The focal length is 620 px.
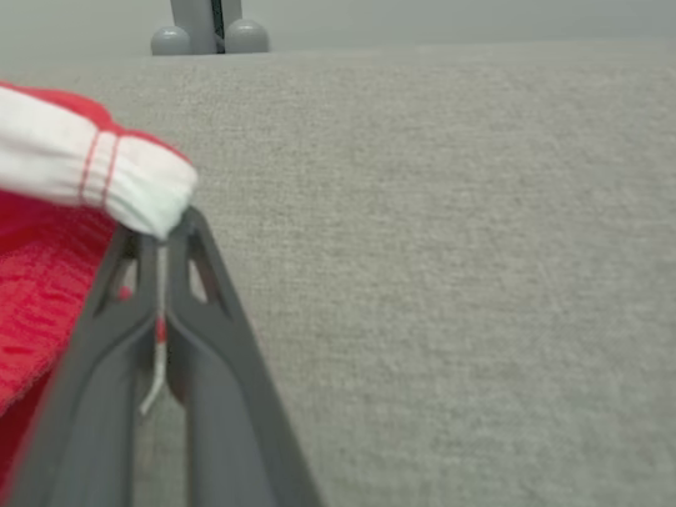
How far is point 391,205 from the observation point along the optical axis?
184 mm

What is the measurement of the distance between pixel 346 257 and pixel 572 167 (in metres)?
0.08

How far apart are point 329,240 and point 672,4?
1.575 ft

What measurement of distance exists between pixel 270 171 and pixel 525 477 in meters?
0.11

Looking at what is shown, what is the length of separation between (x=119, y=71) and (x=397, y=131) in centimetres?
13.3

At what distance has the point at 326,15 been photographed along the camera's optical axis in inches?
20.83

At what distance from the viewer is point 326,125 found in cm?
21.7

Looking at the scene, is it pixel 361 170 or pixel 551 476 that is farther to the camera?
pixel 361 170

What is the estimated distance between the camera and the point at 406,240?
0.17 meters

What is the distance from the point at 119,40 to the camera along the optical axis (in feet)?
1.72

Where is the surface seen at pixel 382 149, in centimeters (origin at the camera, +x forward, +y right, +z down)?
(20.6, 1.4, -3.4)

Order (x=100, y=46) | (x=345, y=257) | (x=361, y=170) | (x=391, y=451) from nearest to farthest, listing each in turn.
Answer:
1. (x=391, y=451)
2. (x=345, y=257)
3. (x=361, y=170)
4. (x=100, y=46)

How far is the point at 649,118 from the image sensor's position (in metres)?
0.23

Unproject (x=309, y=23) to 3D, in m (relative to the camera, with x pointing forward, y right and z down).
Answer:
(0.534, -0.023, -0.203)

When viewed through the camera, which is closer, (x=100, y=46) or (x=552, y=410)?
(x=552, y=410)

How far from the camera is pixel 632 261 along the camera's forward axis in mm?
173

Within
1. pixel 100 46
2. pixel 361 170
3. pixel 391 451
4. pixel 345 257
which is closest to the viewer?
pixel 391 451

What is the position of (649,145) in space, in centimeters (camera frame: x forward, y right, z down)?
(21.1, 9.1, -3.4)

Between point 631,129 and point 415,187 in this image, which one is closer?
point 415,187

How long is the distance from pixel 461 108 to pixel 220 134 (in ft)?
0.28

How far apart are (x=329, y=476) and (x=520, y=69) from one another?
0.19m

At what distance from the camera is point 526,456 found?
133 mm

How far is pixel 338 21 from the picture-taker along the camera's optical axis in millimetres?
533
